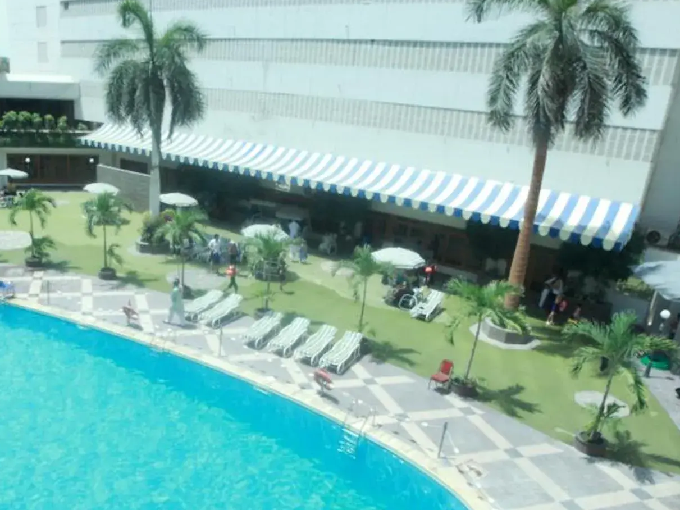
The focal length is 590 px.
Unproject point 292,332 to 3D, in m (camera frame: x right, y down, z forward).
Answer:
(-1.83, 2.78, 21.01)

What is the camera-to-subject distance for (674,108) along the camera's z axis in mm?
25825

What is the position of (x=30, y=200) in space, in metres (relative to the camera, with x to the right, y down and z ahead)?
(-14.70, -2.62, 26.17)

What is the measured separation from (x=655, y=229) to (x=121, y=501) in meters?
23.2

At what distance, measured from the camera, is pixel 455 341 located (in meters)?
23.1

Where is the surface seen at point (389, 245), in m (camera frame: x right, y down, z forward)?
(2.28, -0.37, 32.35)

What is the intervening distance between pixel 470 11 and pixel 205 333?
53.2 ft

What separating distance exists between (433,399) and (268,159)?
61.9 feet

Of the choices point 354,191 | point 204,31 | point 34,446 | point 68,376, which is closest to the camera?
point 34,446

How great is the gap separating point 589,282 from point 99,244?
23275 millimetres

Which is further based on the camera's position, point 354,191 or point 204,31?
point 204,31

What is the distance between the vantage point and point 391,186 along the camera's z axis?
94.2 feet

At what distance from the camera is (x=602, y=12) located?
21.3 meters

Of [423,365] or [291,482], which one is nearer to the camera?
[291,482]

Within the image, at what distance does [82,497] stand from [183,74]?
21646 mm

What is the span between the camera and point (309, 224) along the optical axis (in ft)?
114

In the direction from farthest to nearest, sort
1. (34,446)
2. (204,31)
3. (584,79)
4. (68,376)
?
(204,31) > (584,79) > (68,376) > (34,446)

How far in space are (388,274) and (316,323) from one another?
14.5 ft

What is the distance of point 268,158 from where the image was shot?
33327mm

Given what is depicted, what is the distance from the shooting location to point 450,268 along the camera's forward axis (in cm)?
3085

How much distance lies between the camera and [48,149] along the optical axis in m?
41.1

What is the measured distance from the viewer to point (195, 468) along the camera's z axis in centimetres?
1442
